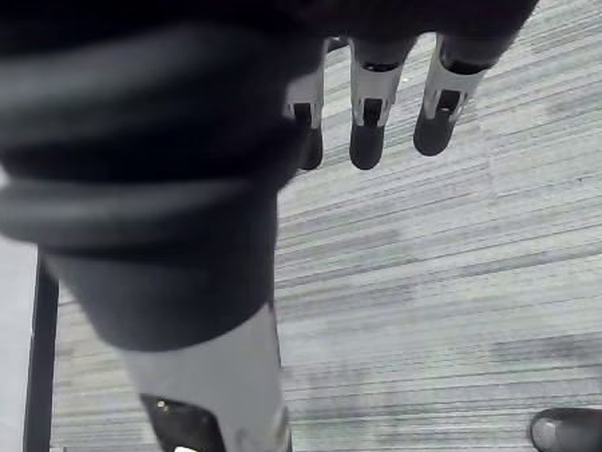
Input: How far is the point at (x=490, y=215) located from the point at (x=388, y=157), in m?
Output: The segment joining the point at (x=490, y=215) and the point at (x=388, y=157) has a length of 0.199 m.
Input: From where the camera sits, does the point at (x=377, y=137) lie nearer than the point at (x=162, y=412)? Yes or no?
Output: no
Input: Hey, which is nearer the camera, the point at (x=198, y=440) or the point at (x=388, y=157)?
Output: From the camera's viewpoint, the closer of the point at (x=198, y=440) and the point at (x=388, y=157) is the point at (x=198, y=440).
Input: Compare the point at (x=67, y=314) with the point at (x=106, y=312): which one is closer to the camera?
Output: Looking at the point at (x=67, y=314) and the point at (x=106, y=312), what sits nearer the lens is the point at (x=106, y=312).
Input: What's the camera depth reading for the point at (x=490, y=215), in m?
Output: The distance between the lens and the point at (x=490, y=215) is 0.599 m.
